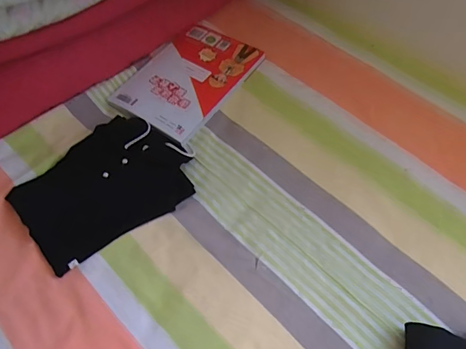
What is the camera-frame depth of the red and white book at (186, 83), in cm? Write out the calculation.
Edges: (108, 101), (264, 55)
Actual size across the line of sight: about 28.4 cm
Size in pixels = sqrt((264 - 108)^2 + (101 - 55)^2) = 163 px
Focal length: about 390 px
Depth = focal length * actual size / size in pixels = 390 * 28.4 / 163 = 68.0 cm
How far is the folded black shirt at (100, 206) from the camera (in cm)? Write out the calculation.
Edges: (32, 238), (178, 143)
Actual size across the line of sight: about 25.4 cm
Size in pixels = sqrt((178 - 32)^2 + (238 - 143)^2) = 174 px
Depth = focal length * actual size / size in pixels = 390 * 25.4 / 174 = 56.9 cm
